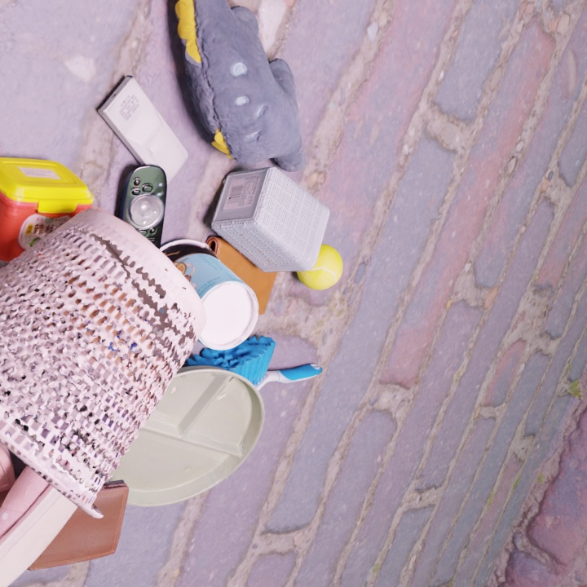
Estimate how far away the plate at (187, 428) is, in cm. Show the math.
Opposite edges: (232, 372), (145, 507)
Physical span across the view: about 20.2 cm
Apparent span = sqrt((232 - 145)^2 + (507 - 372)^2) = 161 px
Focal length: about 750 px
Distance = focal length * physical span / apparent span = 750 * 20.2 / 161 = 94.1 cm
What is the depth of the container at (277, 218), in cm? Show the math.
Opposite edges: (211, 218), (328, 218)
Physical span across the view: about 14.0 cm
Apparent span = 328 - 211 = 117 px
Distance = focal length * physical span / apparent span = 750 * 14.0 / 117 = 89.7 cm
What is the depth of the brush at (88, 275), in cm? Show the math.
Opposite edges: (8, 280), (151, 280)
Physical span across the view: about 14.6 cm
Apparent span = 151 - 8 = 143 px
Distance = focal length * physical span / apparent span = 750 * 14.6 / 143 = 76.6 cm
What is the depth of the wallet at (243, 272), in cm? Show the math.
Opposite edges: (208, 236), (265, 311)
Physical span across the view: about 12.1 cm
Apparent span = sqrt((265 - 208)^2 + (311 - 236)^2) = 94 px
Distance = focal length * physical span / apparent span = 750 * 12.1 / 94 = 96.5 cm
